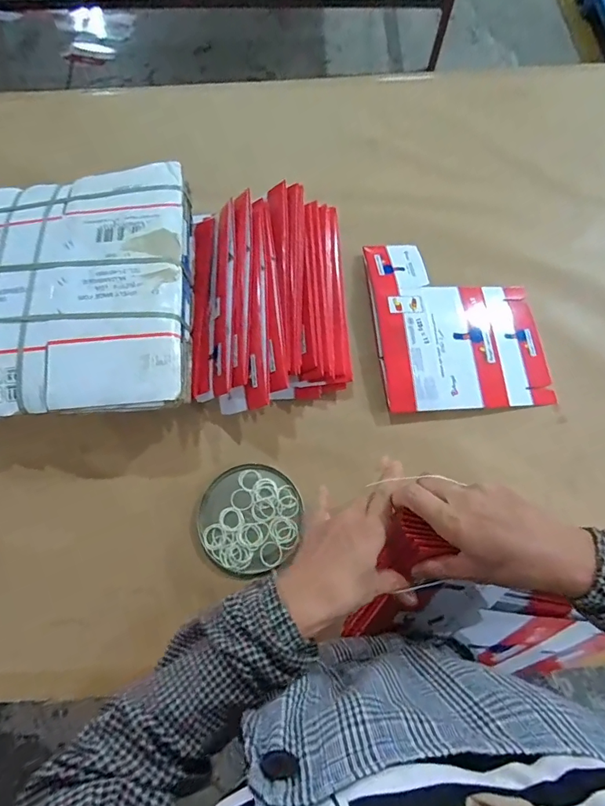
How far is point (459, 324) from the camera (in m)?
0.77
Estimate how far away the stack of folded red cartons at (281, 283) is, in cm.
75.9
